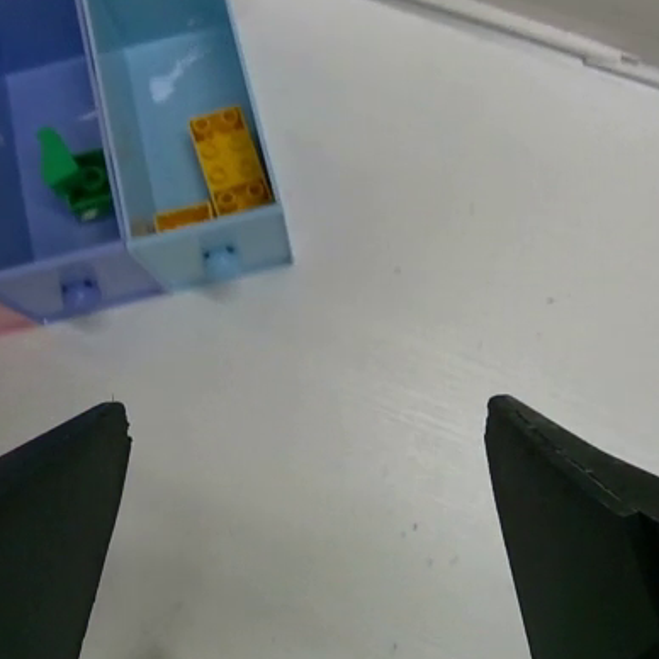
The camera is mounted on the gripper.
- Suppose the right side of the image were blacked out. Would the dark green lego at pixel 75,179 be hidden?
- No.
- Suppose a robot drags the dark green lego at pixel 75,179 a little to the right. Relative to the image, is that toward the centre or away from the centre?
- Toward the centre.
